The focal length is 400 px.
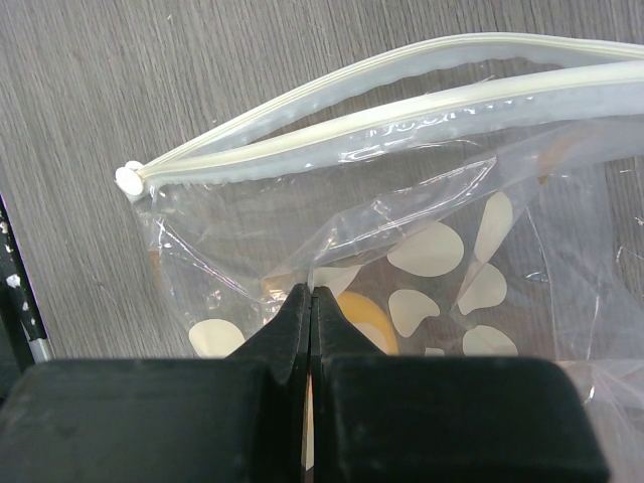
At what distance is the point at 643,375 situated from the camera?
0.204m

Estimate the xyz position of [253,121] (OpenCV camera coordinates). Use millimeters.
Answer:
(-33, -64, 203)

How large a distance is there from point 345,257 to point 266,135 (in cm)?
7.7

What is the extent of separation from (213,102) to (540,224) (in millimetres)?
179

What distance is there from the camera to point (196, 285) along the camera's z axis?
222 millimetres

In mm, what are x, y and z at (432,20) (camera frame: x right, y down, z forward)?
(55, -108, 188)

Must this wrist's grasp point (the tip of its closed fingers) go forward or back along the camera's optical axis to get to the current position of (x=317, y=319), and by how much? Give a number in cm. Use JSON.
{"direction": "back", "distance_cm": 4.3}

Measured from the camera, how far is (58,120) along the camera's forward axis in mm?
213

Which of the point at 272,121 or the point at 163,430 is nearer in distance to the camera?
the point at 163,430

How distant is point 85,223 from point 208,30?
0.125 m

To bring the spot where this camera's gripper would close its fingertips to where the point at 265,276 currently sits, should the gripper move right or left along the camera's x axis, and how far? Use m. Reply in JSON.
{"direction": "left", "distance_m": 0.026}

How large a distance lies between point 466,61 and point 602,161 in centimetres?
8.2

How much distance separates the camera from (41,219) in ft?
0.733

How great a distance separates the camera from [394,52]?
7.51 inches

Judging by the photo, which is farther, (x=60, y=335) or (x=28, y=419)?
(x=60, y=335)

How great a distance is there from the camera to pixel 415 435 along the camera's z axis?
3.1cm

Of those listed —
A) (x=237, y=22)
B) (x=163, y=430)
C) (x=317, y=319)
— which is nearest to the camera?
(x=163, y=430)

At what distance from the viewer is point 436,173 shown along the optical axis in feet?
0.663

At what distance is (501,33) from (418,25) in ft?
0.128

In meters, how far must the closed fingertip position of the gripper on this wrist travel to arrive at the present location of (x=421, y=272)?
0.083

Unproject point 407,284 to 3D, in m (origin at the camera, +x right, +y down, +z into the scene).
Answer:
(0.048, 0.020, 0.210)

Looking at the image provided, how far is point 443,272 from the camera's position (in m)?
0.208

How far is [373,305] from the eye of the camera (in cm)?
21.3

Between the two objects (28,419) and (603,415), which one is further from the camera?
(603,415)

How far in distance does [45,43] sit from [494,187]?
0.247m

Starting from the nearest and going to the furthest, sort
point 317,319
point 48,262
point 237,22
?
point 317,319
point 237,22
point 48,262

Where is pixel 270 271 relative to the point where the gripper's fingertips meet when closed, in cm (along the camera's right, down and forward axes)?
(-2.3, -0.4, 6.9)
